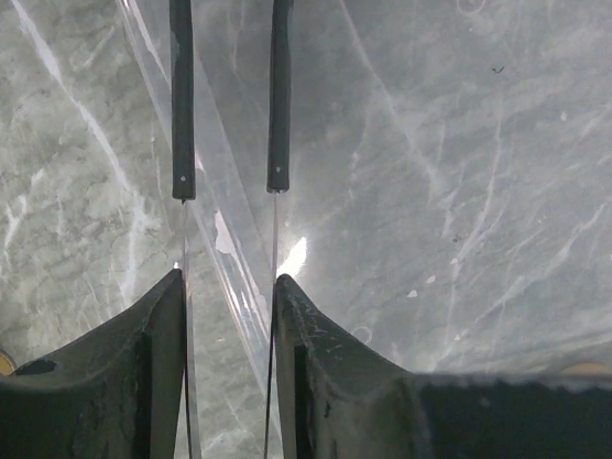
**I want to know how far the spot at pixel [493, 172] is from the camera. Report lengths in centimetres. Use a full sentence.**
The spot at pixel [493, 172] is at a depth of 21.1 centimetres.

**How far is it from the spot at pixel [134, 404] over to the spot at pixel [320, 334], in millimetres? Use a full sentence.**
The vector from the spot at pixel [134, 404] to the spot at pixel [320, 334] has a length of 37 millimetres.

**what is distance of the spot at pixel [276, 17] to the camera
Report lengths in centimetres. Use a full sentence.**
The camera is separated from the spot at pixel [276, 17] by 17.6 centimetres.

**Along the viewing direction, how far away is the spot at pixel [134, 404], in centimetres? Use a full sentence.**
The spot at pixel [134, 404] appears at a camera distance of 7.4 centimetres.

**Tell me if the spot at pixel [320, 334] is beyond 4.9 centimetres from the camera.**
Yes.

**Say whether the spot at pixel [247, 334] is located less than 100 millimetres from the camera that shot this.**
No.

